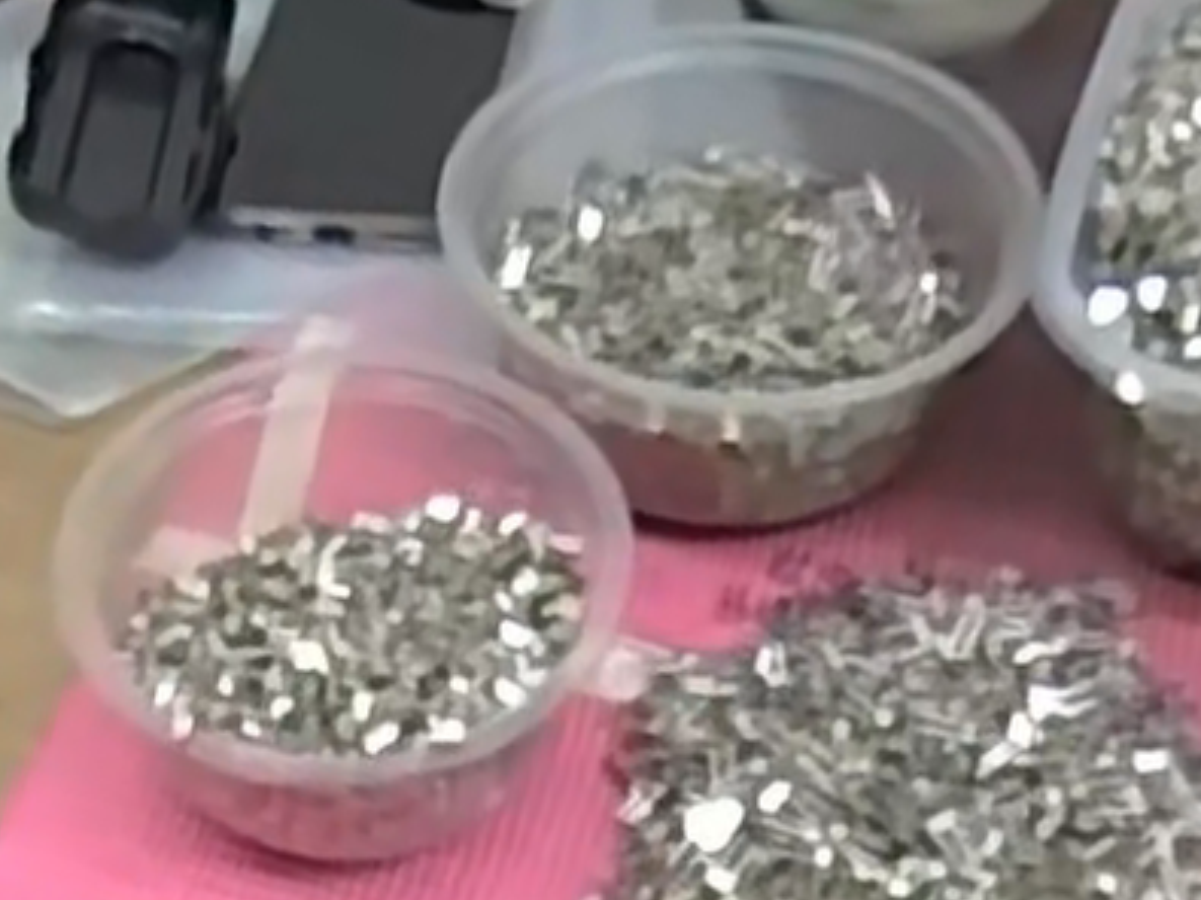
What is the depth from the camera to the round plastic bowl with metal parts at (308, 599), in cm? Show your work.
Opposite edges: (50, 588), (631, 588)
Physical size across the line of sight ≈ 12.5 cm
Size in pixels = 631 - 50 = 581 px
Focal length ≈ 2210 px
Distance = focal length × physical size / size in pixels = 2210 × 12.5 / 581 = 47.5 cm
